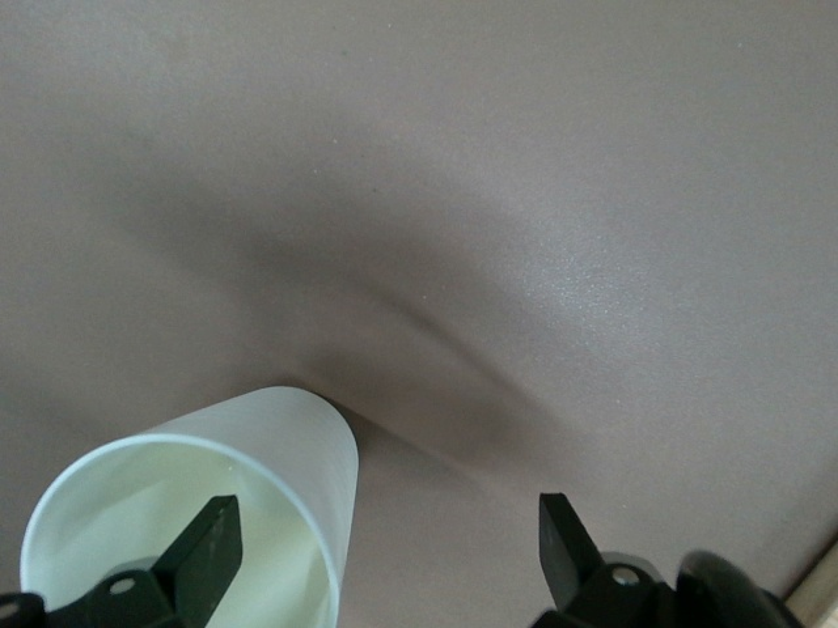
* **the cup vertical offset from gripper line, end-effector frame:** 31 mm up
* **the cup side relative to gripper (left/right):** left
